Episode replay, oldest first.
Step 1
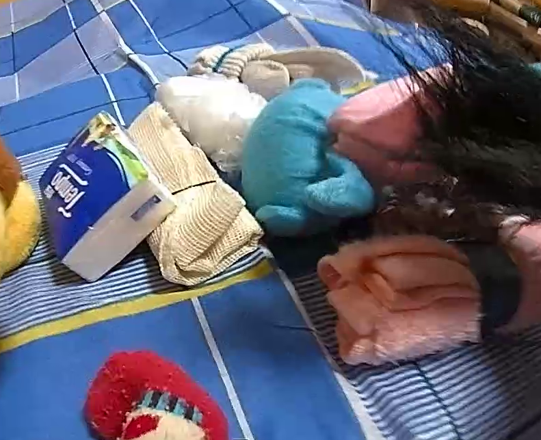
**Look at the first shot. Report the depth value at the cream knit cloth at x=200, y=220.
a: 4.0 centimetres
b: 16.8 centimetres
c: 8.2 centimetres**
b

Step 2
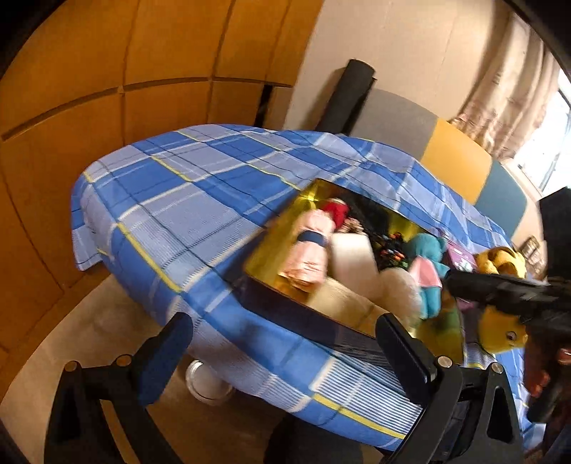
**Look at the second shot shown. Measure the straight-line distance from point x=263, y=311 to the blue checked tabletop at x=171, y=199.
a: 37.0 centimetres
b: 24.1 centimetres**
b

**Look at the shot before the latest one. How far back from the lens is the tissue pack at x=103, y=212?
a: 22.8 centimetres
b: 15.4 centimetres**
b

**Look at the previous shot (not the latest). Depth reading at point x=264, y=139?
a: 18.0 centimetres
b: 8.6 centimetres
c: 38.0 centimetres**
a

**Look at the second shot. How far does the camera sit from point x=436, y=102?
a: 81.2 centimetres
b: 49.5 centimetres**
a

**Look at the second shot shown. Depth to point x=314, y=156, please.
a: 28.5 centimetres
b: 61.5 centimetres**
b

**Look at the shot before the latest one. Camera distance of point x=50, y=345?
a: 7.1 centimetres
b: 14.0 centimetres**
b

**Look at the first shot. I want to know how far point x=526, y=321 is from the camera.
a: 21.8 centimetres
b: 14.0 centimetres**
b

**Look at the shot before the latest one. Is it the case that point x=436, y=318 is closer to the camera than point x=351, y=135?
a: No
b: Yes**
b

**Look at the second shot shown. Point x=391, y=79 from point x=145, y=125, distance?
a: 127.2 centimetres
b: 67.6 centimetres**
a

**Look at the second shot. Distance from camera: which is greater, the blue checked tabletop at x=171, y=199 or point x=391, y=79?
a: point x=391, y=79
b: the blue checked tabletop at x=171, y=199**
a

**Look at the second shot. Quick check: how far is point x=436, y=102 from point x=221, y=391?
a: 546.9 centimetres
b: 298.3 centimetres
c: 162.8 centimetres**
c

